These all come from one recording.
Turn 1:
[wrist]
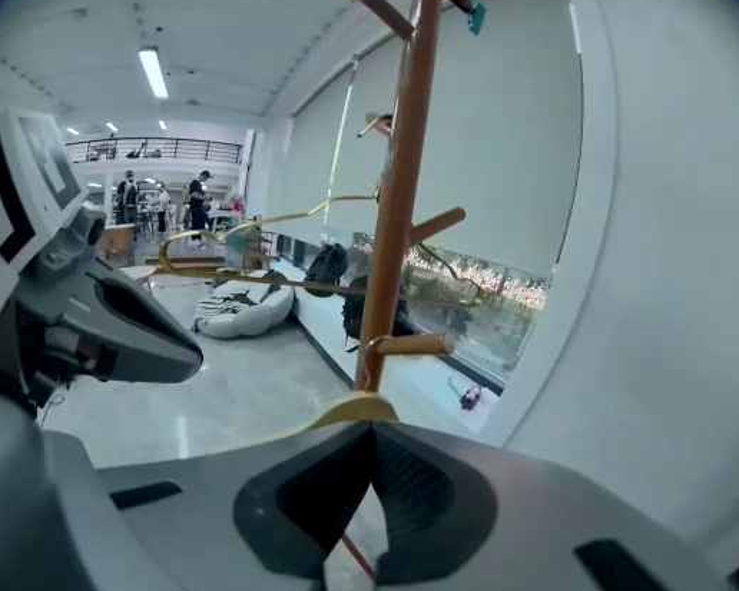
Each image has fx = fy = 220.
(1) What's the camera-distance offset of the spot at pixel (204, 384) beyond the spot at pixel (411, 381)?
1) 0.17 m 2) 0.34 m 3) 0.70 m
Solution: 1) 0.17 m
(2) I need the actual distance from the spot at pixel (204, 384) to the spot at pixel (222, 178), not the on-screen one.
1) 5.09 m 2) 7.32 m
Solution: 2) 7.32 m
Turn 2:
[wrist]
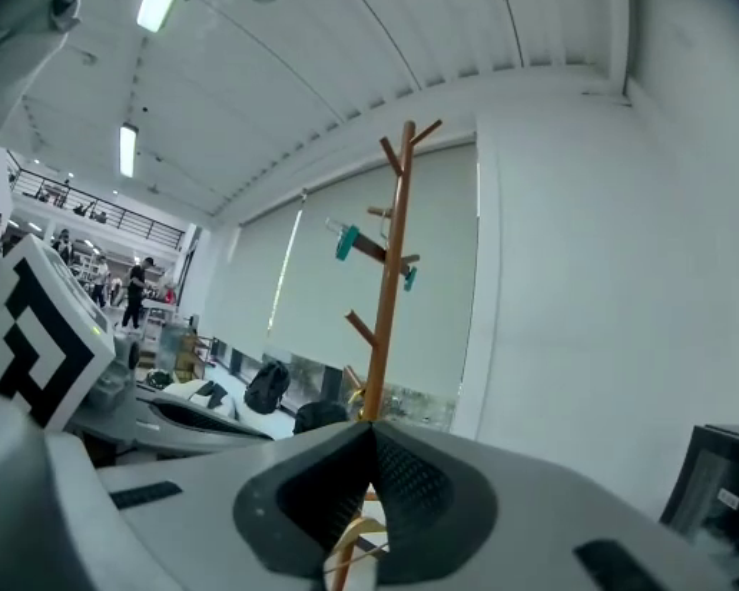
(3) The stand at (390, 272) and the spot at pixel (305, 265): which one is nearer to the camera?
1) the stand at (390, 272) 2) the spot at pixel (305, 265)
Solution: 1) the stand at (390, 272)
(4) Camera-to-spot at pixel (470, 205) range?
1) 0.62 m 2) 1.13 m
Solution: 2) 1.13 m
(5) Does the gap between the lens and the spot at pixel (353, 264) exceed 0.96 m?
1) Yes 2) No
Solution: 1) Yes
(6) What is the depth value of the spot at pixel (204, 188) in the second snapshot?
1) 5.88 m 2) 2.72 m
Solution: 2) 2.72 m
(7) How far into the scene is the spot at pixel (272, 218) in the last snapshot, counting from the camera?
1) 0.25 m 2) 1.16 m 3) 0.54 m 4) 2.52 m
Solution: 4) 2.52 m
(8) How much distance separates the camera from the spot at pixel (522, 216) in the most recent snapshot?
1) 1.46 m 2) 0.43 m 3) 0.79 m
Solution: 3) 0.79 m
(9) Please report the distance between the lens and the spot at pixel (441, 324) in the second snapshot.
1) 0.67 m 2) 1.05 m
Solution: 2) 1.05 m
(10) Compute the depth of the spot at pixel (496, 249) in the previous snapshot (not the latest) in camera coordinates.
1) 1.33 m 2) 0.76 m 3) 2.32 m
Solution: 2) 0.76 m
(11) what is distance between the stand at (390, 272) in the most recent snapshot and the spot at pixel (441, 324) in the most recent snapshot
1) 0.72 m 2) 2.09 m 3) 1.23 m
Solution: 1) 0.72 m
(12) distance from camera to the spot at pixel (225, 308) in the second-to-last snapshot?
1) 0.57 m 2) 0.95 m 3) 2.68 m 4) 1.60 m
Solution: 4) 1.60 m
